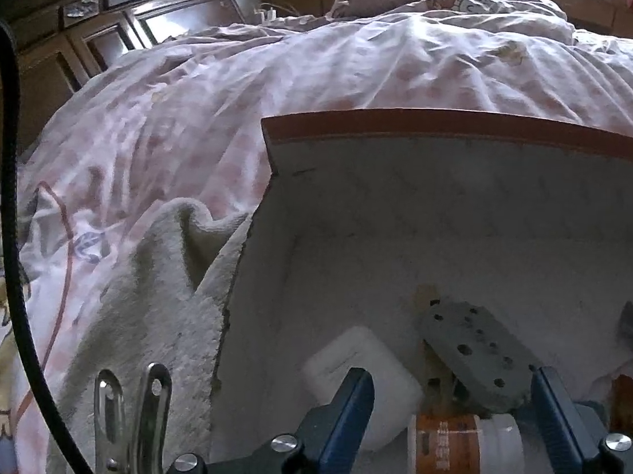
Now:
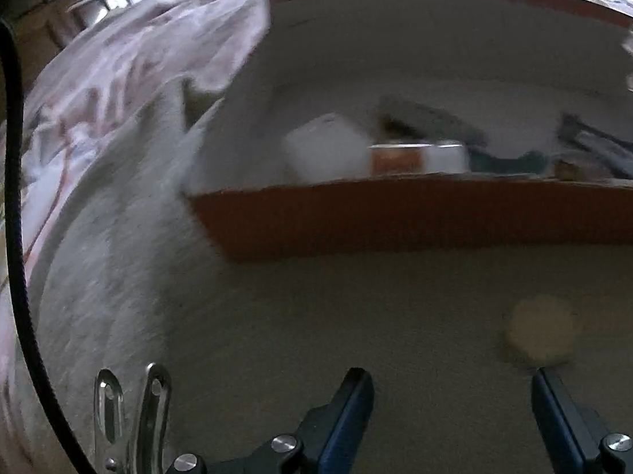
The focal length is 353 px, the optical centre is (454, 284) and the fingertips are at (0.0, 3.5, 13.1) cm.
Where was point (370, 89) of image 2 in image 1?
[401, 258]
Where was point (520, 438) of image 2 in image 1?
out of view
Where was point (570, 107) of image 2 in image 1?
[628, 277]
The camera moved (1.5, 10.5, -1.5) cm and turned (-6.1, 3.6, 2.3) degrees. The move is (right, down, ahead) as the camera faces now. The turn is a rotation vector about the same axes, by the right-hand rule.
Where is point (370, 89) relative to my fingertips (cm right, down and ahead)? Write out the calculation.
Same point in image 1: (401, 258)
Lens distortion: too large to triangulate
Depth by eye ≈ 22.4 cm
Right of the camera ≈ -6.1 cm
Down from the camera ≈ -14.2 cm
Offset = (right, down, depth) − fingertips = (-6.1, -14.2, 22.4) − (0.0, 3.5, 13.1) = (-6.1, -17.7, 9.3) cm
Between the fingers? no
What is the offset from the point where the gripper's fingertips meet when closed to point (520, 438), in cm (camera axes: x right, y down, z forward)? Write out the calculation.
Same point in image 1: out of view, so can't triangulate
Depth by eye ≈ 13.2 cm
Right of the camera ≈ 2.7 cm
Down from the camera ≈ 6.2 cm
Offset = (right, down, depth) − fingertips = (2.7, 6.2, 13.2) − (0.0, 3.5, 13.1) = (2.7, 2.7, 0.1) cm
Between the fingers? no
